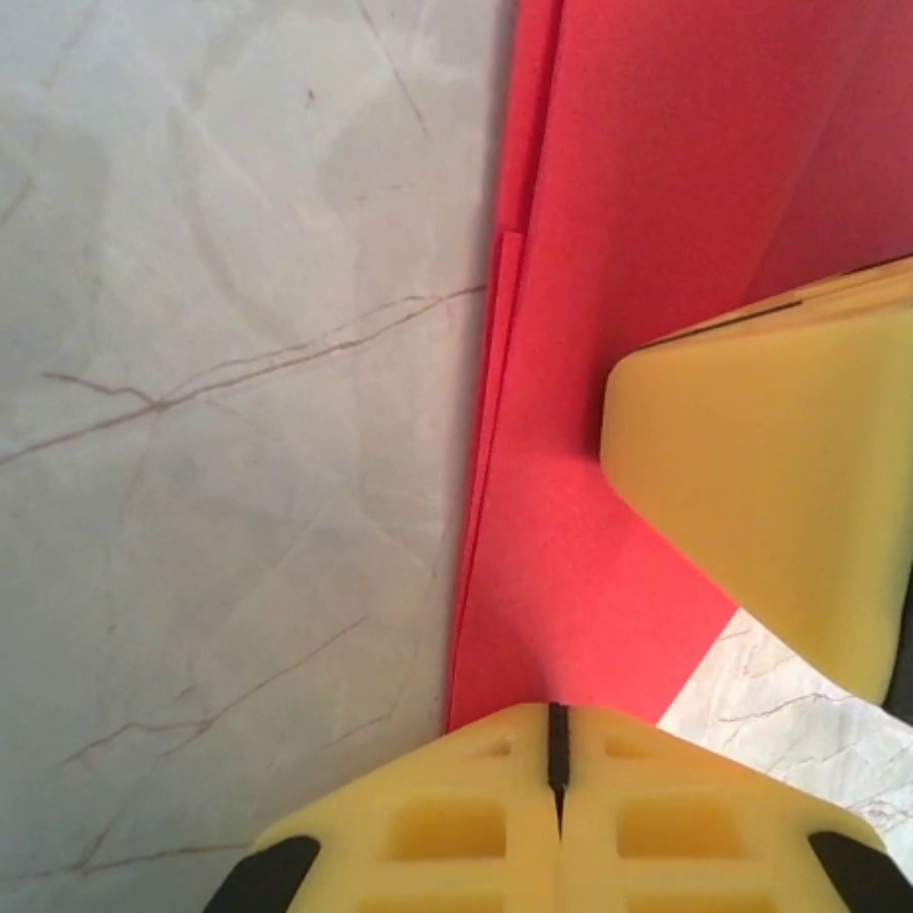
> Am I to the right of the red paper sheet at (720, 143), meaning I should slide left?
no
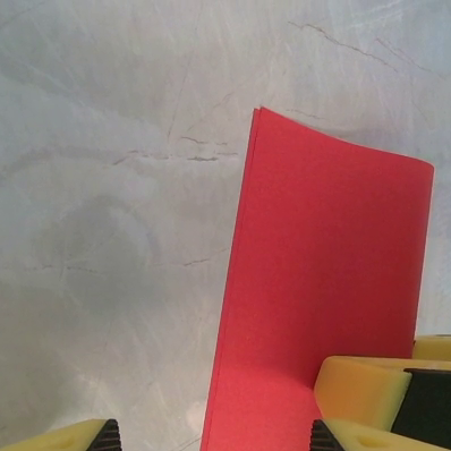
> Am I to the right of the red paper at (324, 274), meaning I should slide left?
no
